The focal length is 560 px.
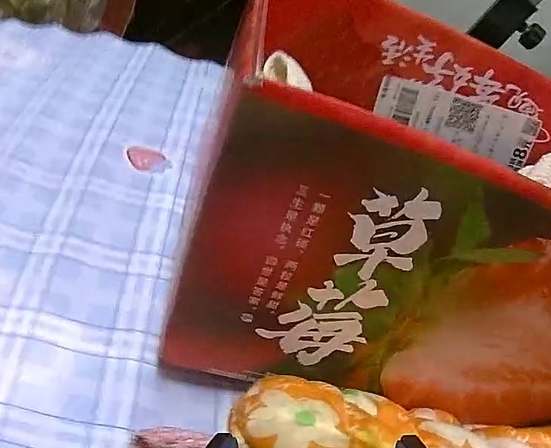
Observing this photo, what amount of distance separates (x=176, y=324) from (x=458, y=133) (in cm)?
27.5

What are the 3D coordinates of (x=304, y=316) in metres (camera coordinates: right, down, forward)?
(0.010, 0.034, 0.203)

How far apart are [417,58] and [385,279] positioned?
22.7 centimetres

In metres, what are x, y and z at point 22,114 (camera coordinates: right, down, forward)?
(-0.167, -0.077, 0.341)

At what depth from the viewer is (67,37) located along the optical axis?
449 millimetres

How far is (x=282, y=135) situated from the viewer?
162 mm

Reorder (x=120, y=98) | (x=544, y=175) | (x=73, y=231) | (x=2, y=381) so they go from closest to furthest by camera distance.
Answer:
(x=2, y=381) → (x=73, y=231) → (x=544, y=175) → (x=120, y=98)

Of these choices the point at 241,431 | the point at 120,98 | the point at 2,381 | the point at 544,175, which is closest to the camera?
the point at 241,431

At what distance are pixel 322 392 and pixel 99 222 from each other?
0.182m

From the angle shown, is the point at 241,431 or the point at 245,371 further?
the point at 245,371

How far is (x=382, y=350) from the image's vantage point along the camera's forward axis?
0.214 meters

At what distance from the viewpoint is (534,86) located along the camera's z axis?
14.67 inches

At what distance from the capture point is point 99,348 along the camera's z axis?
0.230 metres

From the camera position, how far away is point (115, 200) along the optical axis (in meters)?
0.305

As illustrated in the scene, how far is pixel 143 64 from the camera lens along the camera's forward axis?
17.50 inches

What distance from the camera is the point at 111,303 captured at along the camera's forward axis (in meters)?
0.252

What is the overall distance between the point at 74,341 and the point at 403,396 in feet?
0.479

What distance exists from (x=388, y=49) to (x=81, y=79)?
0.726 ft

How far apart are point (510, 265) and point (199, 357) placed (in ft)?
0.413

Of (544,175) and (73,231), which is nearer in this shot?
(73,231)

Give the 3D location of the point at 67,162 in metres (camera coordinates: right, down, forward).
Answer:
(-0.124, -0.040, 0.318)

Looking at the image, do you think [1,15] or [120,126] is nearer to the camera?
[120,126]

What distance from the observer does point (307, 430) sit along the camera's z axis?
5.42 inches
